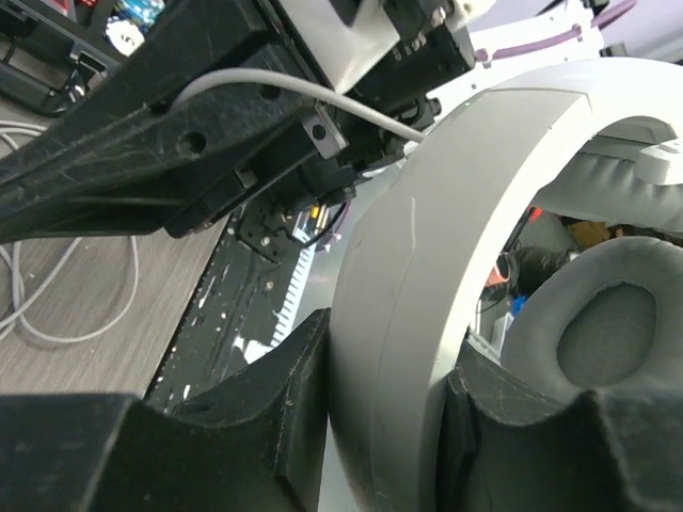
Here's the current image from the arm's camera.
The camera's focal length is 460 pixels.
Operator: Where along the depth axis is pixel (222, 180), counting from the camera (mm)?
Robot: 199 mm
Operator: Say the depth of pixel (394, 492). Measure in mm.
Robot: 106 mm
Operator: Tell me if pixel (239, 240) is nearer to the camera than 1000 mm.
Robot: yes
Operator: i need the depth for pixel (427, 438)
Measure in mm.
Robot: 97 mm
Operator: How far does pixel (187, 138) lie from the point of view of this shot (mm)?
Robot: 165 mm
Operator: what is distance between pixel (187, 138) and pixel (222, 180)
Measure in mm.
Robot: 35 mm
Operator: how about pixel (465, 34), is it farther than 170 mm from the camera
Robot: yes
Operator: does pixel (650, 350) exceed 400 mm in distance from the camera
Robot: no
